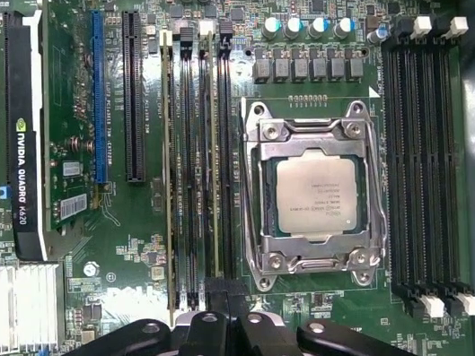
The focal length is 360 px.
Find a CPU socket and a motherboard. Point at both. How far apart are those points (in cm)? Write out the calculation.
CPU socket: pixel (314, 216), depth ≈ 18.9 cm
Motherboard: pixel (242, 113), depth ≈ 19.1 cm
Difference in the image plane ≈ 6.7 cm
Depth difference = 19.1 − 18.9 = 0.2 cm
Distance = √(difference in the image plane² + depth difference²) = √(6.7² + 0.2²) = 6.7 cm
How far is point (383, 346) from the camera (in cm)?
9.6
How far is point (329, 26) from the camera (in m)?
0.20
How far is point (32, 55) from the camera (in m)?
0.12
